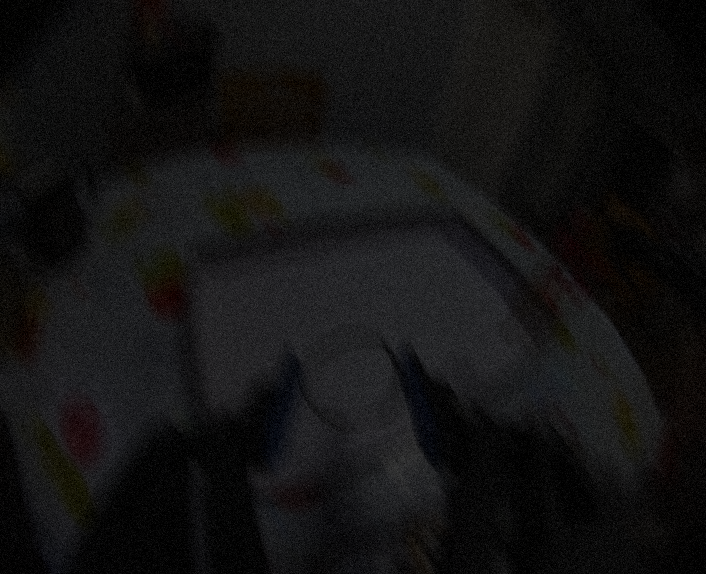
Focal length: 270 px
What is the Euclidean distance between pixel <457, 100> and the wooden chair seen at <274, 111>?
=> 46.7 inches.
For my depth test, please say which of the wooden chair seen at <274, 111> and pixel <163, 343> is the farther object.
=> The wooden chair seen at <274, 111>.
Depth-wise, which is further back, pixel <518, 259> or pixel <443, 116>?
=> Pixel <443, 116>.
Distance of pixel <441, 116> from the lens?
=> 53.1 inches.
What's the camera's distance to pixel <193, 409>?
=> 5.7 inches.
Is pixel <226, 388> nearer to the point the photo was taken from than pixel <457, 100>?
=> Yes.
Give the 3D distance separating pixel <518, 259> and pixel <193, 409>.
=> 16.3 inches.
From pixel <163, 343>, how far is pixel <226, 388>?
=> 2.7 inches.
